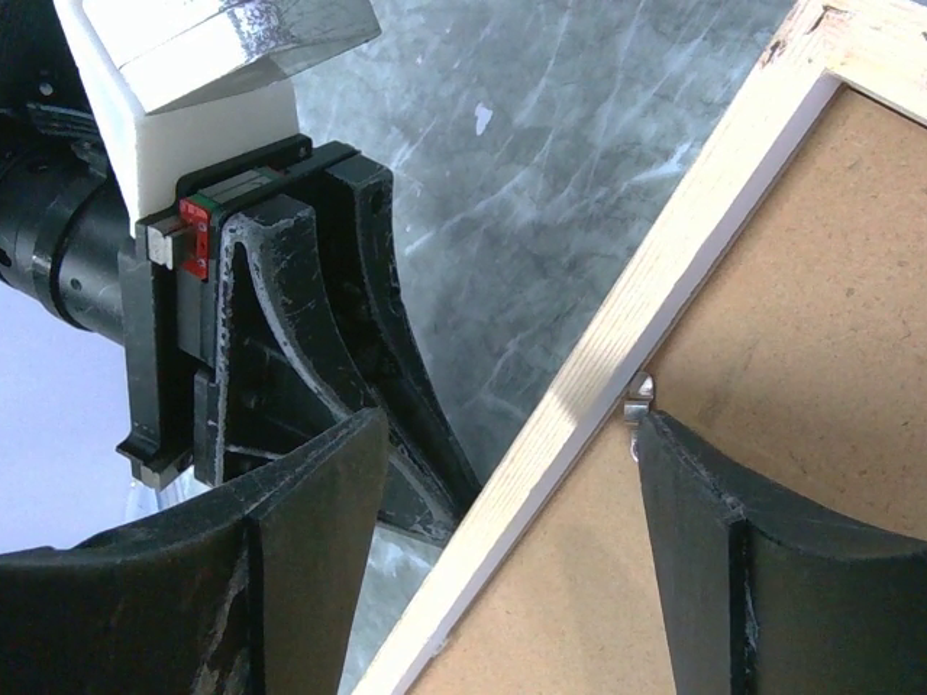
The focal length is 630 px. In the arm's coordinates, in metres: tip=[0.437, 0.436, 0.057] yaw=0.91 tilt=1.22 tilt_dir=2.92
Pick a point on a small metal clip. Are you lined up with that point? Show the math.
Small metal clip: pixel (639, 398)
Going straight down, the gripper lands at: (575, 424)
Error right in the image ≈ 0.015 m
Error up in the image ≈ 0.007 m
Image right, in the arm's axes = (cos(yaw), sin(yaw)) = (cos(0.91), sin(0.91)) = (0.614, 0.790)
Image up, in the arm's axes = (-sin(yaw), cos(yaw)) = (-0.790, 0.614)
Move = error right * image right + error up * image up = 0.015 * (0.614, 0.790) + 0.007 * (-0.790, 0.614) = (0.004, 0.016) m
Target = tip + move = (0.437, 0.436) + (0.004, 0.016) = (0.441, 0.452) m
Length of the move = sqrt(0.004^2 + 0.016^2) = 0.016 m
Lined up (within 0.02 m)? 0.016 < 0.02, so yes
